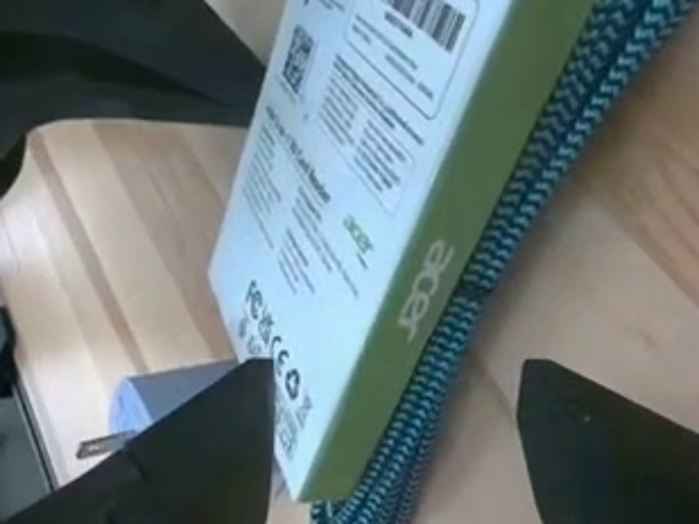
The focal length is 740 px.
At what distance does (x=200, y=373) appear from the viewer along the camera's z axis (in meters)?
0.212

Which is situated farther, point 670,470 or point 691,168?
point 691,168

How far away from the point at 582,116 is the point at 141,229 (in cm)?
20.0

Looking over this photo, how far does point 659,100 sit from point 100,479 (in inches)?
4.22

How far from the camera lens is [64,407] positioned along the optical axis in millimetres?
371

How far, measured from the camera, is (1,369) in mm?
432

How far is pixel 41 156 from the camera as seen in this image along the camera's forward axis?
1.203 feet

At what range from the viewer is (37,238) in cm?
38.0

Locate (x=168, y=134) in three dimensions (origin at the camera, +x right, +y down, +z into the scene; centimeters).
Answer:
(-6.5, -4.6, 26.2)

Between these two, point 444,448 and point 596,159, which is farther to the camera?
point 444,448

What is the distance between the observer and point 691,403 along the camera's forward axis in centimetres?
12.6

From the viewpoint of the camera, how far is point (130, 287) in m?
0.298

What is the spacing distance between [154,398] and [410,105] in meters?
0.115

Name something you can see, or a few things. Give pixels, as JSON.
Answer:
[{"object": "teal braided cable", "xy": [598, 53]}]

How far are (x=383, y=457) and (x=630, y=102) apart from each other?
8.8cm

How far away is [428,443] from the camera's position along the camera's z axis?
167 mm

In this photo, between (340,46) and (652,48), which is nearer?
(652,48)

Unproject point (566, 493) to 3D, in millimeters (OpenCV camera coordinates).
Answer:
(27, 28, 90)
